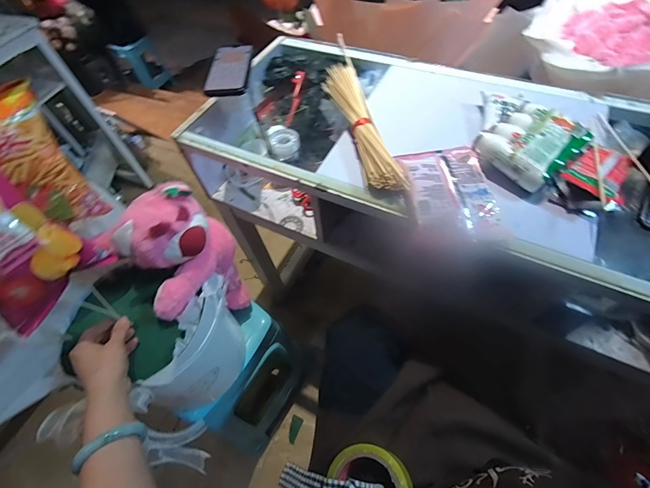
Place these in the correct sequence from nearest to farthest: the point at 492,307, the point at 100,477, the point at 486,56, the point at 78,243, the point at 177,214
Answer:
1. the point at 100,477
2. the point at 78,243
3. the point at 177,214
4. the point at 492,307
5. the point at 486,56

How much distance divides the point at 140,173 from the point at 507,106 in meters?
1.552

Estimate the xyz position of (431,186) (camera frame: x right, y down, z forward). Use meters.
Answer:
(0.150, -0.081, 0.442)

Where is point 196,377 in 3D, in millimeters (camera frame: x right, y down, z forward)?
(-226, 236, 555)

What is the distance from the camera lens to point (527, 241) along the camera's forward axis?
41.5cm

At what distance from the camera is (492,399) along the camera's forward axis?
1118 mm

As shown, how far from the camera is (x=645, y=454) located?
35.88 inches

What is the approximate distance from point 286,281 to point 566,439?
3.492ft

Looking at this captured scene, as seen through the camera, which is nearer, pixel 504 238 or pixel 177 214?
pixel 504 238

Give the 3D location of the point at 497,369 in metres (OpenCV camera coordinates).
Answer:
(0.617, 0.449, 1.120)

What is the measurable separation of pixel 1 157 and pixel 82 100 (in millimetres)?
1128

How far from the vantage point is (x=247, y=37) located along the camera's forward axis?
134.5 centimetres

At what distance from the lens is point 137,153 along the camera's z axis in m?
1.629

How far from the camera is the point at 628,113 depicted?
53.8 cm

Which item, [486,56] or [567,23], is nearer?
[567,23]

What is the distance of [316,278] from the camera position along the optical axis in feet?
4.132

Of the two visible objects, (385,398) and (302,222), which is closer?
(385,398)

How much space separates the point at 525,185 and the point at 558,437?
104.0cm

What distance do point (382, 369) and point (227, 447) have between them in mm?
652

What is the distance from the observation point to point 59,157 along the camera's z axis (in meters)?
0.406

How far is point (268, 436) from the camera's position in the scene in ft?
3.158

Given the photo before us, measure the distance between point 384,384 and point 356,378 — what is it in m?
0.044

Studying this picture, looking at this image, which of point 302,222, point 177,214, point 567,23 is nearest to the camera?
point 177,214
